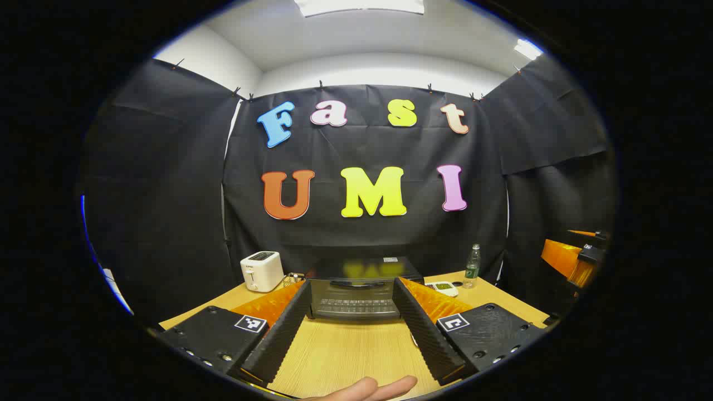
Prompt: Is the spot at pixel (x=333, y=104) less than 0.58 meters from the camera?
a. Yes
b. No
Response: b.

Prompt: Is the spot at pixel (x=425, y=247) less than 1 meter from the camera?
a. Yes
b. No
Response: a.

Prompt: Is the spot at pixel (x=452, y=295) less than 1 meter from the camera?
a. Yes
b. No
Response: a.

Prompt: Is the spot at pixel (x=494, y=225) less than 0.34 meters from the camera?
a. Yes
b. No
Response: b.

